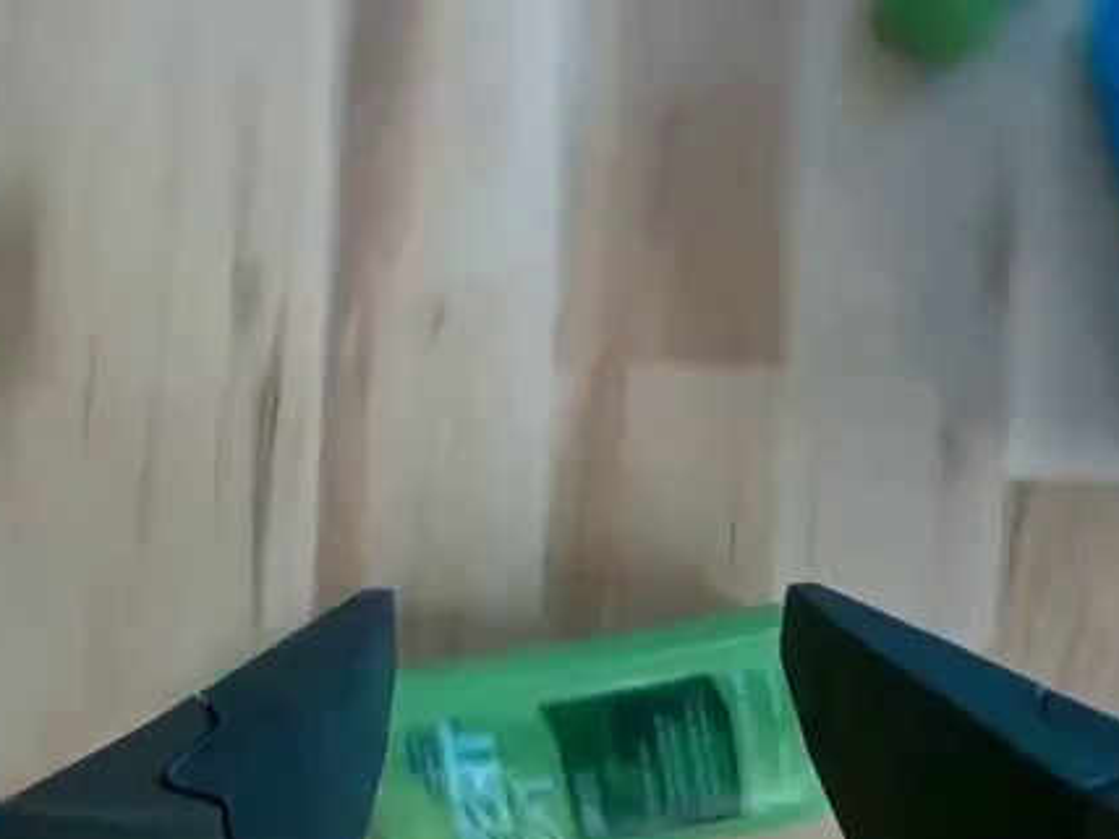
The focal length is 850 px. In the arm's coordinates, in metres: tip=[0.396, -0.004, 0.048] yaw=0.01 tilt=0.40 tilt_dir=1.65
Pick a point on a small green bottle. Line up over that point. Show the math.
Small green bottle: pixel (592, 748)
Spot straight below the gripper: (587, 577)
Offset right in the image ≈ 0.000 m
Offset up in the image ≈ -0.024 m
Image right, in the arm's axes = (cos(yaw), sin(yaw)) = (cos(0.01), sin(0.01)) = (1.000, 0.010)
Image up, in the arm's axes = (-sin(yaw), cos(yaw)) = (-0.010, 1.000)
Move = offset right × image right + offset up × image up = 0.000 × (1.000, 0.010) + (-0.024) × (-0.010, 1.000) = (0.000, -0.024) m
Target = tip + move = (0.396, -0.004) + (0.000, -0.024) = (0.396, -0.028) m
Distance to move = √(0.000² + (-0.024)²) = 0.024 m
Lined up to begin with (within 0.02 m)? 0.024 ≥ 0.02, so no
